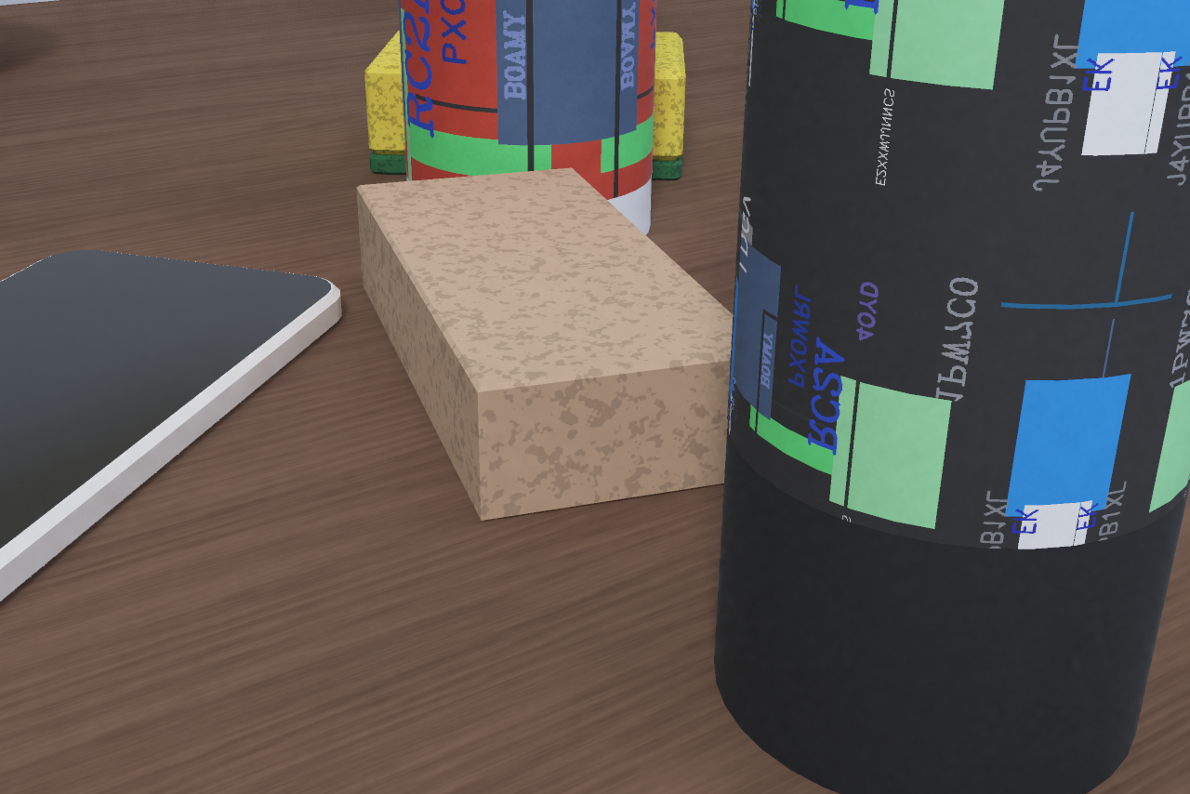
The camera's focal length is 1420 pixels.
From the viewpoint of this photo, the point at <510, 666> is 20.8 cm away.
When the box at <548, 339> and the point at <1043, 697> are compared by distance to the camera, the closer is the point at <1043, 697>.
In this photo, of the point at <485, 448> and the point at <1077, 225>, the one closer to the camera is the point at <1077, 225>.
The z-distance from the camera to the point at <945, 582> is 16.6 cm.
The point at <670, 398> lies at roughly 24.6 cm from the camera.
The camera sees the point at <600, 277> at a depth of 28.0 cm.
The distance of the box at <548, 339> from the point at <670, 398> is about 2.5 cm.
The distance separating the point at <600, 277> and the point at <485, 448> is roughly 5.6 cm.
